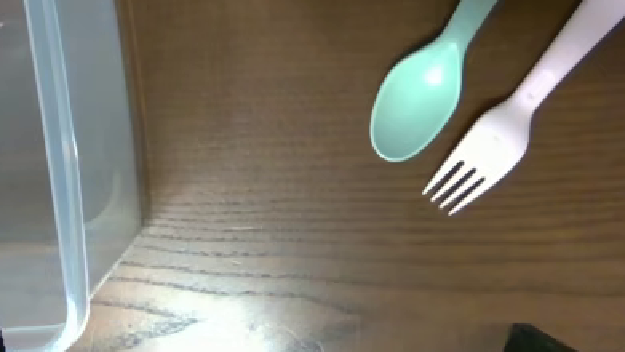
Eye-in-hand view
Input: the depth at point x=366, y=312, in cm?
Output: about 26.1 cm
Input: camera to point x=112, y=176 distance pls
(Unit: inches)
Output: about 9.8 in
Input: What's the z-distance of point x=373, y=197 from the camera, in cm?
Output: about 25.2 cm
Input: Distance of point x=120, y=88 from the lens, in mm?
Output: about 242 mm
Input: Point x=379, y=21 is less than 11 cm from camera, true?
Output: no
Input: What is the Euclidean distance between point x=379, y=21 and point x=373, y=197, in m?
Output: about 0.081 m
